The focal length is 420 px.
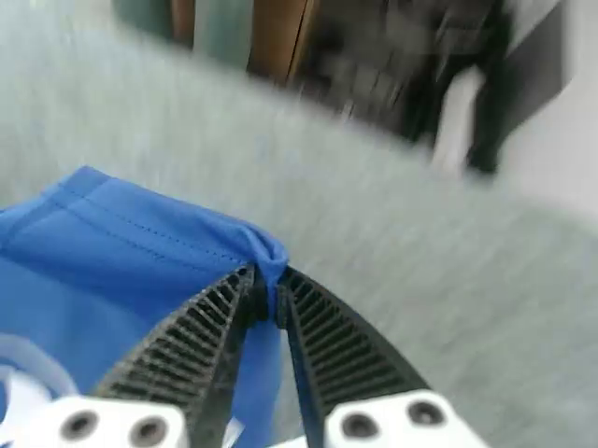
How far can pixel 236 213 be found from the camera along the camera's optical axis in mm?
291

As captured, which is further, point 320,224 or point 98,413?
point 320,224

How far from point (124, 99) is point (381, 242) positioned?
0.693 feet

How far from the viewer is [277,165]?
12.14 inches

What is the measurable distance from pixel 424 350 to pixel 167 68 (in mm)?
273

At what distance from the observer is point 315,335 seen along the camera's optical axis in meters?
0.100

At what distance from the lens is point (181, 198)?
0.946ft

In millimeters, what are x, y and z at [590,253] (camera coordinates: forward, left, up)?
(326, -227, -27)

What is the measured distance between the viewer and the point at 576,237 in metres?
0.328

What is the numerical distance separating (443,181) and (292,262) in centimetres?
13.6

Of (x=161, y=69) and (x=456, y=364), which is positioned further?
(x=161, y=69)

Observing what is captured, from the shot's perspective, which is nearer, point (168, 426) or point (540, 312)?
point (168, 426)

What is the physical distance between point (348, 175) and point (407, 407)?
9.77 inches

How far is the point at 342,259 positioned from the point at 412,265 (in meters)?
0.051

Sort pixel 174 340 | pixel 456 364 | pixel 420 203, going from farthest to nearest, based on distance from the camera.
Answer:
1. pixel 420 203
2. pixel 456 364
3. pixel 174 340

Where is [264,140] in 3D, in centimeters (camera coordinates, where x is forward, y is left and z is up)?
(31.4, 2.1, 5.8)

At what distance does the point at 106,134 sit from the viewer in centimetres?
29.5

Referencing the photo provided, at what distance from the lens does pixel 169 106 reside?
311mm

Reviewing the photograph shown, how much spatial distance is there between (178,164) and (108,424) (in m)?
0.241

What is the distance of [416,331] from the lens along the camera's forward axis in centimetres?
28.3

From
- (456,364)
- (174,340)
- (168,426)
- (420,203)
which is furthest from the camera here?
(420,203)

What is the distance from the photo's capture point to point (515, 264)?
0.312 metres

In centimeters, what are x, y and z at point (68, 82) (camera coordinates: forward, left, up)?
(30.4, 16.1, 9.7)
